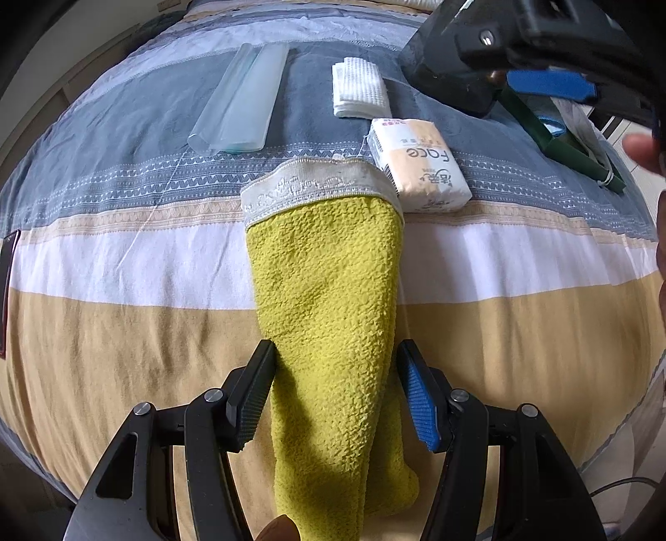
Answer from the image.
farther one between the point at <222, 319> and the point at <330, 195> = the point at <222, 319>
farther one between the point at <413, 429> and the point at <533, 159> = the point at <533, 159>
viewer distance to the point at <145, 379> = 11 cm
